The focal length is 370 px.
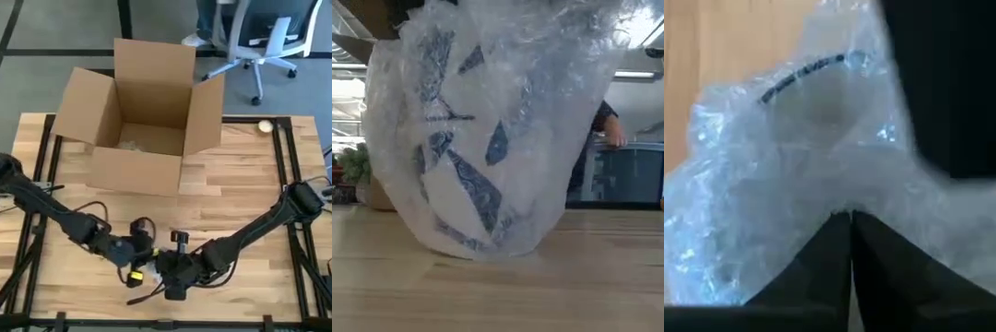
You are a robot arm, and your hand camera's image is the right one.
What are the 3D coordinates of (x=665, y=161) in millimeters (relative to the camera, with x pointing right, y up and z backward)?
(-87, 2, -195)

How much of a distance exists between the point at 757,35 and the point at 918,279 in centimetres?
19.1

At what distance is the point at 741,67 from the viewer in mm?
213

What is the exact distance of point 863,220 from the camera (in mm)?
97

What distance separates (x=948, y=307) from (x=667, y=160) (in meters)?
0.17

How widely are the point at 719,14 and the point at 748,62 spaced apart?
0.125 feet

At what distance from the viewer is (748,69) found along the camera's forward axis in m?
0.21

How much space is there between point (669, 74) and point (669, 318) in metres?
0.20

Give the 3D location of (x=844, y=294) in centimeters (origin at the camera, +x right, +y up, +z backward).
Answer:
(0.2, -2.1, -6.2)

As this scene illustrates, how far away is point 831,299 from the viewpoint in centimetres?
5.9

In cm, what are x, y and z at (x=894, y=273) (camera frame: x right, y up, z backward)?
(1.2, -2.0, -7.0)

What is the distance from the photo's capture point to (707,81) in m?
0.21

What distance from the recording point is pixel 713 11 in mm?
223

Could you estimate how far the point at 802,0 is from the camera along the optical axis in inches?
9.01

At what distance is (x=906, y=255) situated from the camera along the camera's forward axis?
0.08m

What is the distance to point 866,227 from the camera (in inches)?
3.60
